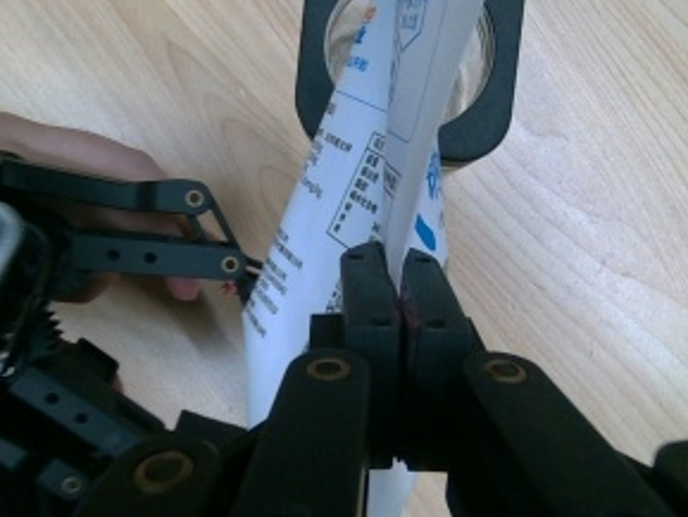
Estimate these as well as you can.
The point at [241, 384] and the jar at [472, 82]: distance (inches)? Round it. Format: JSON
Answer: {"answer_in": 7}
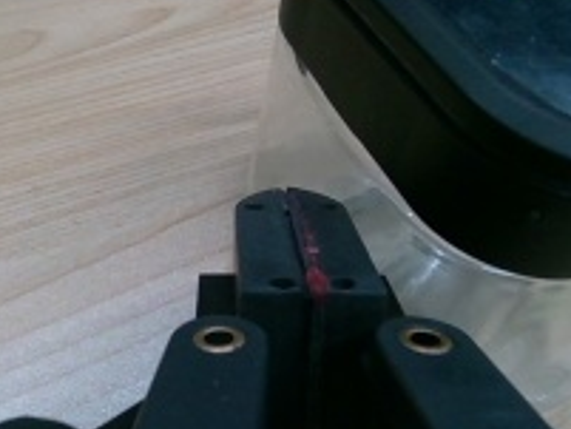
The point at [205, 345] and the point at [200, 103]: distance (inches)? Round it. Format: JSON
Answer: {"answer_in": 5}
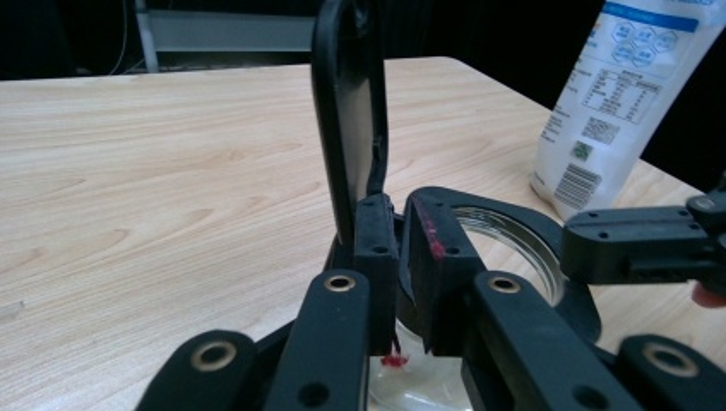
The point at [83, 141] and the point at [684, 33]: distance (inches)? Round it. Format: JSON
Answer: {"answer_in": 17}
